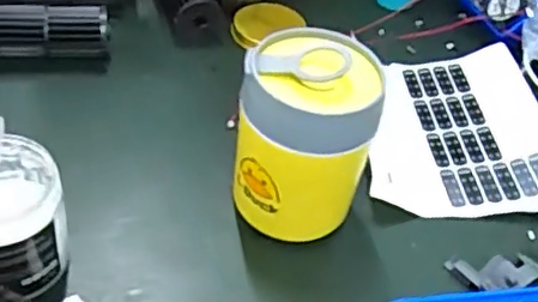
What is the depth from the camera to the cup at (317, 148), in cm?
49.3
